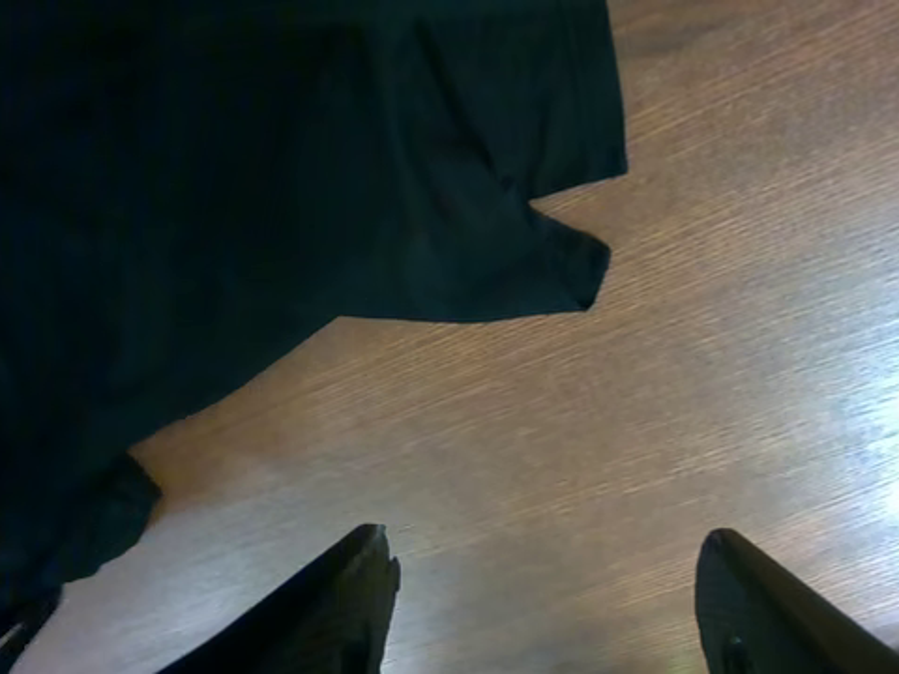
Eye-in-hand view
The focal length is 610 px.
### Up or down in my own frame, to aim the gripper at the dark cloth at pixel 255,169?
The gripper should go up.

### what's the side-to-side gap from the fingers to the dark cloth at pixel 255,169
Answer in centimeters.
Something like 13.8 centimeters to the left.

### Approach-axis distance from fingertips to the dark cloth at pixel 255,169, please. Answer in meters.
Something like 0.221 meters.

